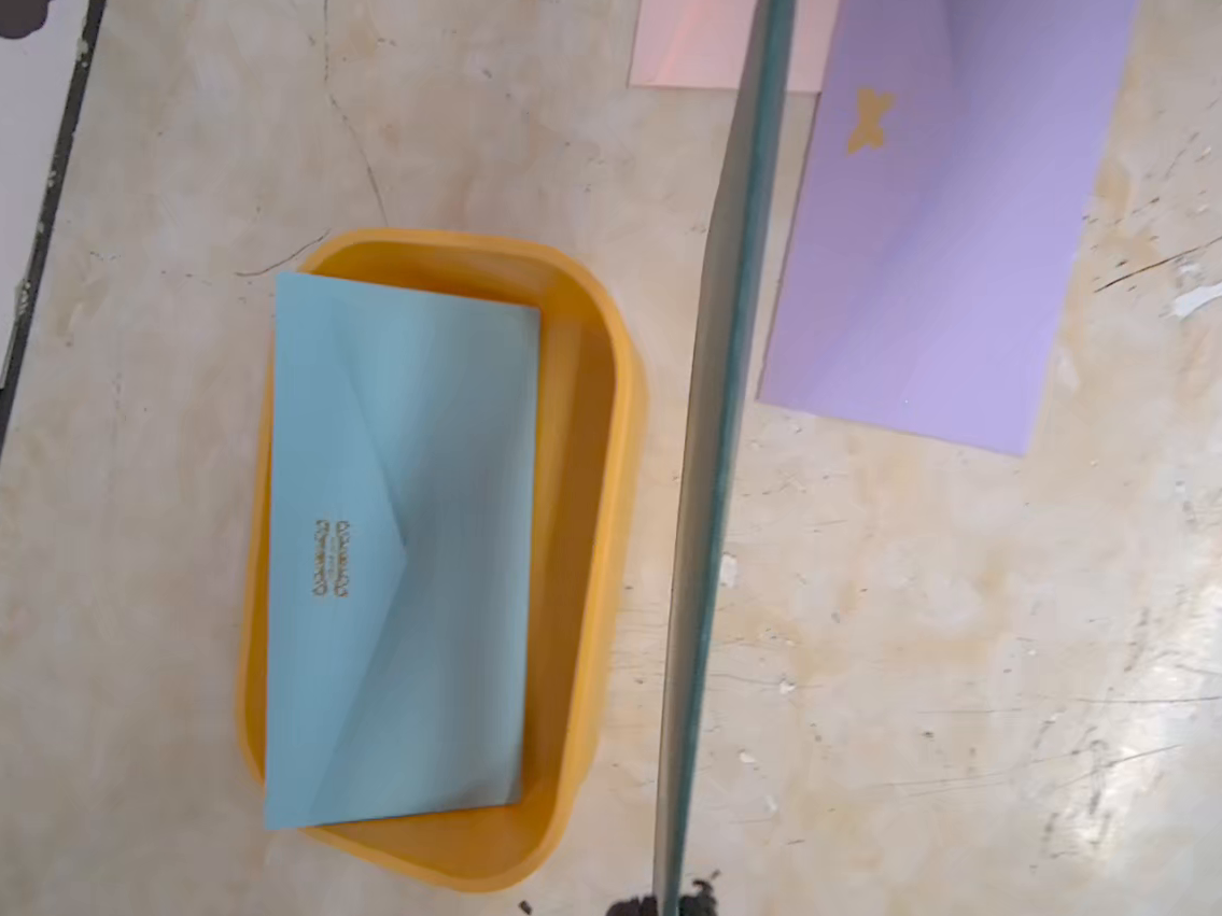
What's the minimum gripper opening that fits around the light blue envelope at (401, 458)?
10.8 cm

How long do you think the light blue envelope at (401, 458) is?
21.5 cm

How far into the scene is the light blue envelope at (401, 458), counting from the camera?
30.4 cm

